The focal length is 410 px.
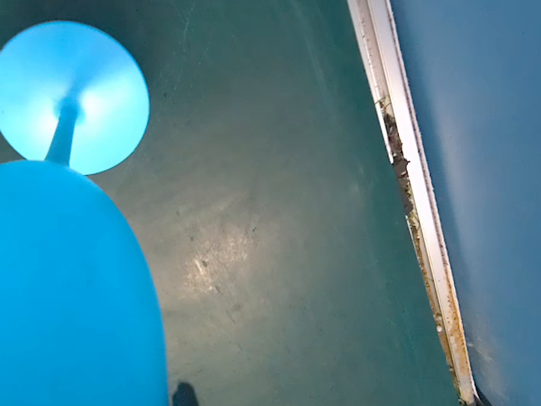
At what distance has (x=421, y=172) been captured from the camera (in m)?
0.30

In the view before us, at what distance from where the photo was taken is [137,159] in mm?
223

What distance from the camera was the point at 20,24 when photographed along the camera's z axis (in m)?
0.18

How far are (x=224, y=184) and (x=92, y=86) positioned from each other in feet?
0.32

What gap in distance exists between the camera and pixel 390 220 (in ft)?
0.95

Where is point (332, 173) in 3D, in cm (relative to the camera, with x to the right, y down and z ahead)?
(3.3, -1.8, 26.4)

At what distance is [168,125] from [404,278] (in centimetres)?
18.8

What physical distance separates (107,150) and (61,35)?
0.06 meters

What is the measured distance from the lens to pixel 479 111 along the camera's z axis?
0.27m

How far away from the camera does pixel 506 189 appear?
0.28m

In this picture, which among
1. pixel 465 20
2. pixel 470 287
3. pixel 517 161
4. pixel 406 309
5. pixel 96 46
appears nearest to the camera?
pixel 96 46

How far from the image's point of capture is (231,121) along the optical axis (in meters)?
0.23

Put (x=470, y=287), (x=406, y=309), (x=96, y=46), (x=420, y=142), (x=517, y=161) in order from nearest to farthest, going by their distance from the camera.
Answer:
(x=96, y=46) < (x=517, y=161) < (x=420, y=142) < (x=406, y=309) < (x=470, y=287)

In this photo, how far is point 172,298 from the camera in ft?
0.87

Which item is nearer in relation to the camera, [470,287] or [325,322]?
[325,322]

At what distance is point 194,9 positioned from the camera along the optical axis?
0.20m

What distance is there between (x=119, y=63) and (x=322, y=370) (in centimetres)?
25.1

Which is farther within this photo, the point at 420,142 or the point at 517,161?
the point at 420,142

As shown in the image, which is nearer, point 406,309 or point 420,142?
point 420,142

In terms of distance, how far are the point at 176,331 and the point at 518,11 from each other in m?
0.24

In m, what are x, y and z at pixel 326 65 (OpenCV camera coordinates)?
(0.027, -0.072, 0.237)

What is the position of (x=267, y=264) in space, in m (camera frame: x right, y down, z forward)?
(-0.006, 0.036, 0.276)

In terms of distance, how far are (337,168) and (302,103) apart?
0.04 meters
